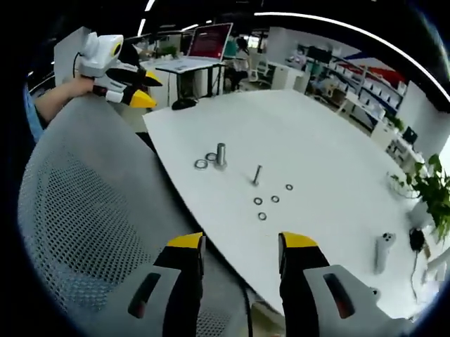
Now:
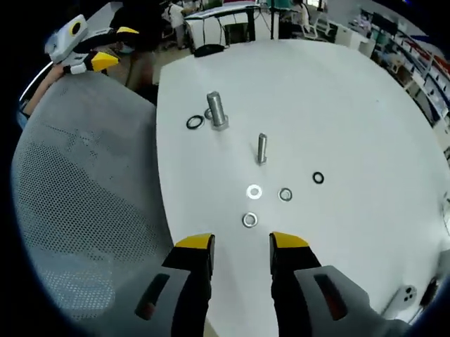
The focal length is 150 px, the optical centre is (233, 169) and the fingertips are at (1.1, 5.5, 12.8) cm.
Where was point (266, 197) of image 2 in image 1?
[265, 203]
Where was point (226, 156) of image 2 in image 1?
[232, 184]
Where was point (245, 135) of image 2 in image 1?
[240, 168]
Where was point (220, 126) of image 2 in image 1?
[222, 165]
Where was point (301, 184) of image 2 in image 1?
[282, 192]
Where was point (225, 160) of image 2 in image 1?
[232, 186]
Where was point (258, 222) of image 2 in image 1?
[266, 217]
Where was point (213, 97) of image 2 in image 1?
[221, 147]
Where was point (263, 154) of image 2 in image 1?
[257, 178]
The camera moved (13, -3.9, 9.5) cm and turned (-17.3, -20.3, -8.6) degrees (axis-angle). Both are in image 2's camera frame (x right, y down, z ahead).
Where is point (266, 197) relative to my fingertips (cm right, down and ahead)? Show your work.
Match in image 1: (265, 203)
Lens distortion: small
Corrected for the turn = (265, 203) rotated by (17.3, 20.3, 8.6) degrees = (323, 168)
Shift in x = 323 − 266 = 57 px
Pixels from centre = 323 − 233 = 90 px
Depth = (focal length × move right − pixels from centre × move ahead) ÷ shift = (150 × 13 − 90 × 9.5) ÷ 57 = (1950 − 855) ÷ 57 = 1095 ÷ 57 = 19.2 cm
Right of the camera ≈ 4.4 cm
Down from the camera ≈ 3.7 cm
Offset = (right, down, depth) − fingertips = (4.4, 3.7, 19.2) − (1.1, 5.5, 12.8) = (3.3, -1.8, 6.4) cm
Between the fingers? no
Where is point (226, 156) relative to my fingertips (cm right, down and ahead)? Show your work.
Match in image 1: (232, 184)
Lens distortion: small
Corrected for the turn = (232, 184) rotated by (17.3, 20.3, 8.6) degrees = (289, 141)
Shift in x = 289 − 226 = 63 px
Pixels from centre = 289 − 233 = 56 px
Depth = (focal length × move right − pixels from centre × move ahead) ÷ shift = (150 × 13 − 56 × 9.5) ÷ 63 = (1950 − 532) ÷ 63 = 1418 ÷ 63 = 22.5 cm
Right of the camera ≈ -1.2 cm
Down from the camera ≈ -1.9 cm
Offset = (right, down, depth) − fingertips = (-1.2, -1.9, 22.5) − (1.1, 5.5, 12.8) = (-2.3, -7.4, 9.7) cm
Between the fingers? no
